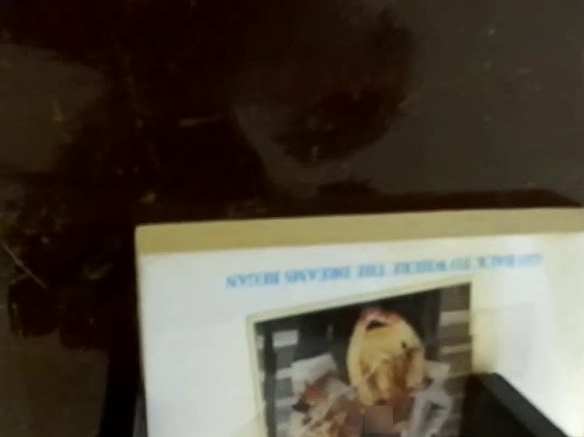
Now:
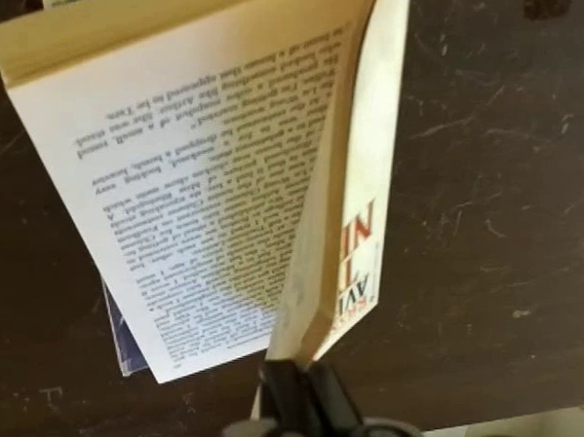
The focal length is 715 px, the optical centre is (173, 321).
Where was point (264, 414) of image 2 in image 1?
on the gripper
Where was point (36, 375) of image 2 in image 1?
out of view
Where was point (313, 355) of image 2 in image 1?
moved
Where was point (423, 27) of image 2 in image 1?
out of view
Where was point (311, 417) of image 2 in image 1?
on the gripper
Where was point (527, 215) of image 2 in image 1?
out of view
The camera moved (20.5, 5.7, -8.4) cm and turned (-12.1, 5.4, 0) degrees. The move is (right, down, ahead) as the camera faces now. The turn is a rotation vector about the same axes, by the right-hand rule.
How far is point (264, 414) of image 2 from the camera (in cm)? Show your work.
Match in image 1: it moves with the camera, so can't triangulate
Depth ≈ 15.1 cm
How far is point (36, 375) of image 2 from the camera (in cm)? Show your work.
Match in image 1: out of view, so can't triangulate
Depth ≈ 36.5 cm
